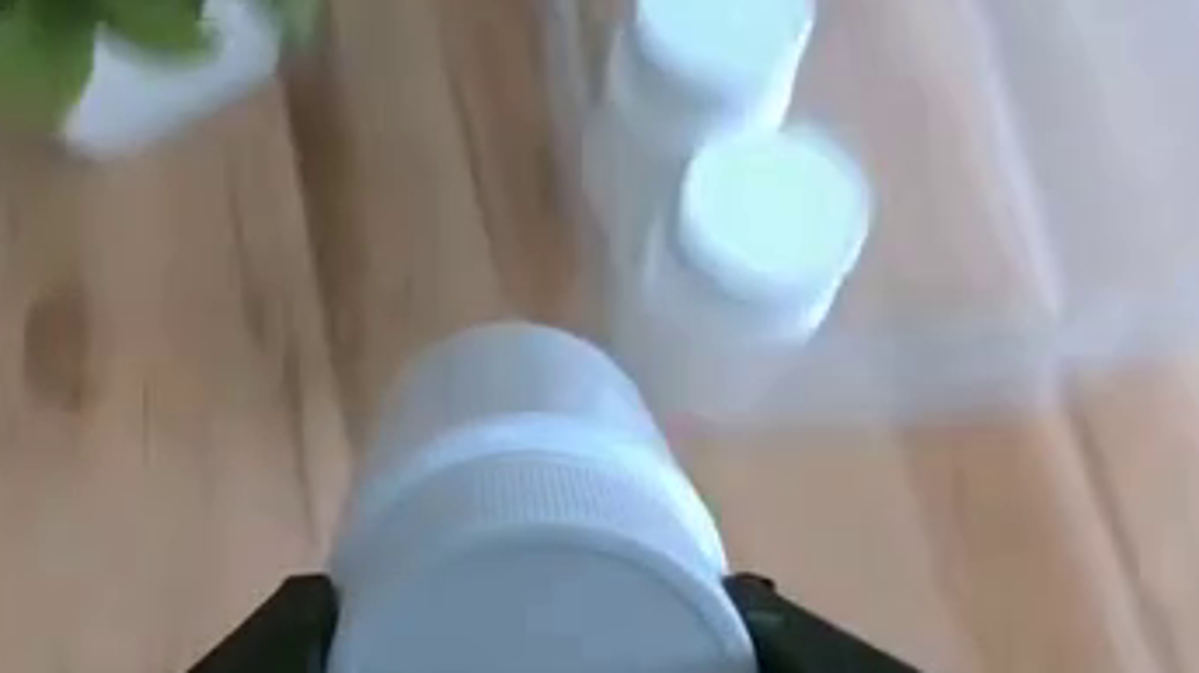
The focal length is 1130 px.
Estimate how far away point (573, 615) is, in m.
0.089
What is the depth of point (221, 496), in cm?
26.9
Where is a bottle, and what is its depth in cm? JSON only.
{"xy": [712, 40], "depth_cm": 22.4}
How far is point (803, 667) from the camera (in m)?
0.082
